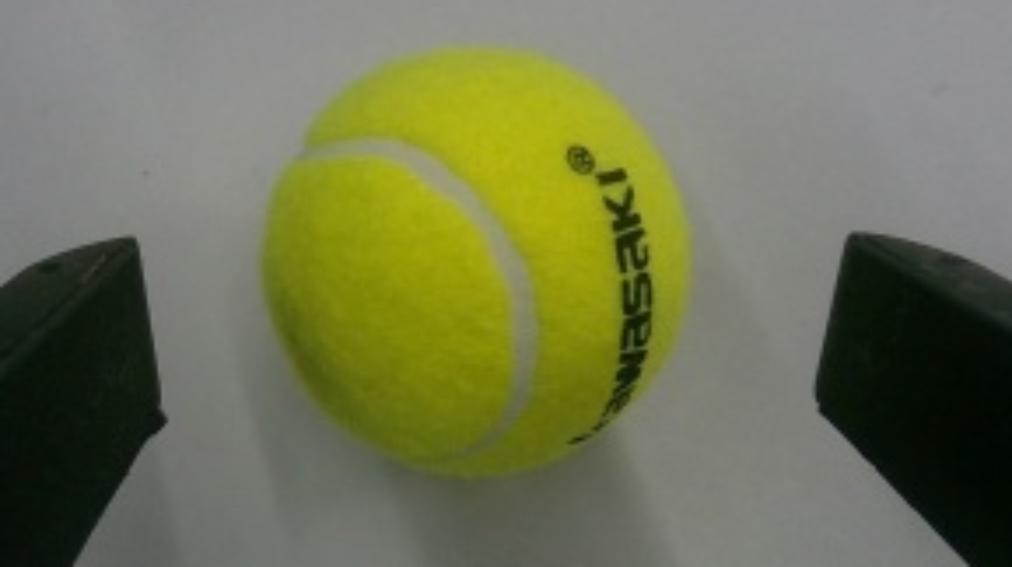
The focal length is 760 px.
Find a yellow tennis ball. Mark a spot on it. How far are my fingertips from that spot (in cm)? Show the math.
Where the fingertips would meet: at (493, 331), depth ≈ 11.2 cm
Yellow tennis ball: at (481, 264), depth ≈ 9.4 cm
Ahead = object depth - fingertip depth = 9.4 - 11.2 = -1.8 cm
Right of the fingertips ≈ -0.3 cm
Down from the fingertips ≈ -0.9 cm
Distance = √(ahead² + right² + down²) = √((-1.8)² + (-0.3)² + (-0.9)²) = 2.0 cm
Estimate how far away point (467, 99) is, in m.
0.101
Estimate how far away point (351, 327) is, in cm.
10.0
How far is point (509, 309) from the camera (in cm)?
9.5
